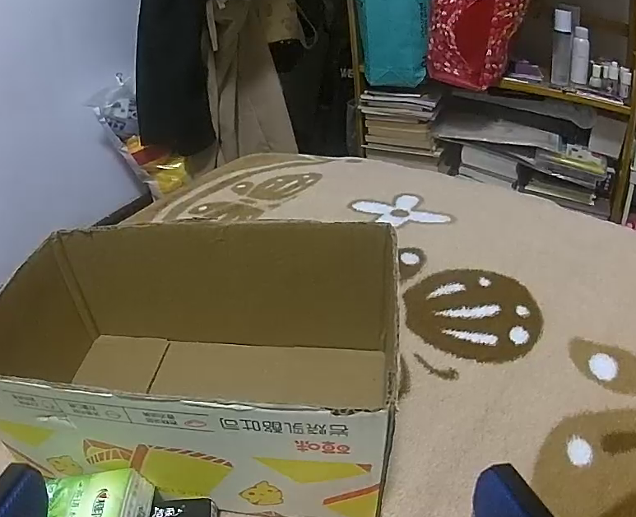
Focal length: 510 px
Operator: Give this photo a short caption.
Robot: Empty cardboard box on a patterned blanket
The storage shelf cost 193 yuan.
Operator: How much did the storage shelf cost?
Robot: The storage shelf cost 193 yuan.
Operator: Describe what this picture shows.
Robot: An open, empty cardboard box sits on a tan blanket with brown and white patterns, with hanging clothes and a cluttered shelf of bags, books and bottles behind it.
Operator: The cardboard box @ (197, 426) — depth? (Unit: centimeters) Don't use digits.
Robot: twenty-two centimetres
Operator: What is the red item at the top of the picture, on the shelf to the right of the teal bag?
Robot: A red patterned bag
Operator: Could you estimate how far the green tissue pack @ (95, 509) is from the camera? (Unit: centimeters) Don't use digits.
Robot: twenty-three centimetres
